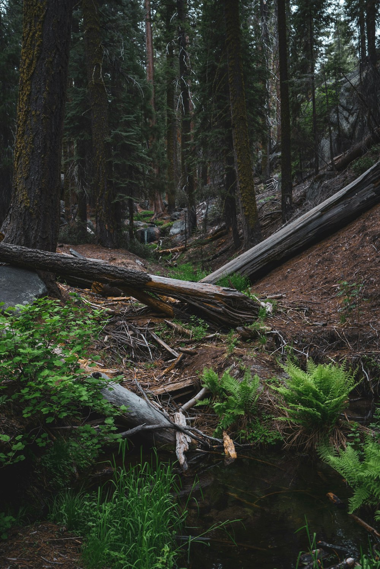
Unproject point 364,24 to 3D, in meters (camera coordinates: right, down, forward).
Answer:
(6.34, -9.44, 14.00)

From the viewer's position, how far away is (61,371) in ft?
10.2

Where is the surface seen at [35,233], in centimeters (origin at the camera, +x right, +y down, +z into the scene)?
(-250, -82, 622)

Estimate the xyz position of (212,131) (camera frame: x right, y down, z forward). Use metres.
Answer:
(0.78, -5.31, 13.34)

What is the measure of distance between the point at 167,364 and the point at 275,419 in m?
1.94

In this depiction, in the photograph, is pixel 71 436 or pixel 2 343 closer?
pixel 2 343

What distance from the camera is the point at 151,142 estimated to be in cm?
2464

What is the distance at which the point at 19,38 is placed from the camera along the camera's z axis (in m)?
16.6

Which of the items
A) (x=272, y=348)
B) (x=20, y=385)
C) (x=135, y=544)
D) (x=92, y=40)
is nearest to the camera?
(x=135, y=544)

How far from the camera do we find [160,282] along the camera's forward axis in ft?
21.5

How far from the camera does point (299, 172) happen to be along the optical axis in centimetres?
1766

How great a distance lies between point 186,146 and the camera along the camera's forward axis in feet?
65.2

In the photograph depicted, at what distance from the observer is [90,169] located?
16828 millimetres

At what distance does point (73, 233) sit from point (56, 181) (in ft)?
29.3

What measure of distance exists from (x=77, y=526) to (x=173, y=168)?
2549cm

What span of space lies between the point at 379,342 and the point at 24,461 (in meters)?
4.84

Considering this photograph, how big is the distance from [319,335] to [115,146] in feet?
38.7

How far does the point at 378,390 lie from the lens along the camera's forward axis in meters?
5.32

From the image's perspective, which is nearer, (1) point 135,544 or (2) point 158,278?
(1) point 135,544

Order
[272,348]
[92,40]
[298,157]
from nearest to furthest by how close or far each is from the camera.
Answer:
[272,348] → [92,40] → [298,157]

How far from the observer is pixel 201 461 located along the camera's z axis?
13.9ft

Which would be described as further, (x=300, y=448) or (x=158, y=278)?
(x=158, y=278)

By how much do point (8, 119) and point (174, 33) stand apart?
10.8 meters
